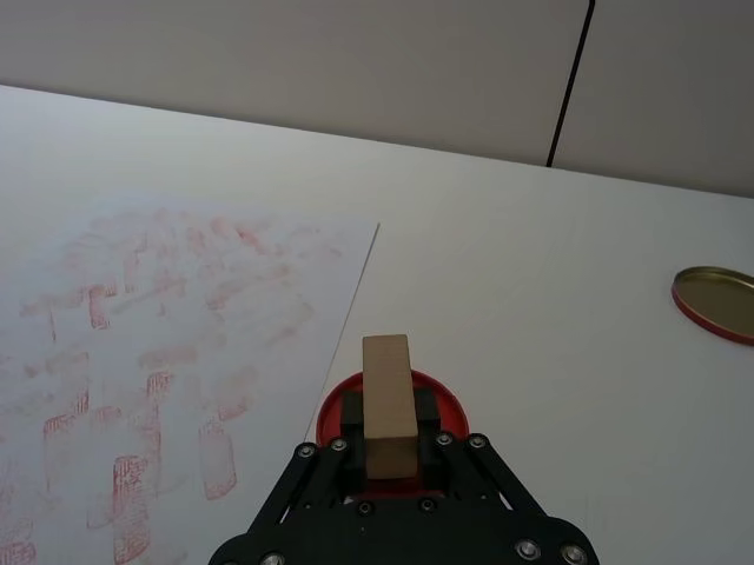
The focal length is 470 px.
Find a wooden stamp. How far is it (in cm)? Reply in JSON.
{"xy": [389, 401], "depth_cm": 16.2}
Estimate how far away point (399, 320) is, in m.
0.260
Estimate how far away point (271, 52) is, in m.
0.420
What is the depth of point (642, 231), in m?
0.332
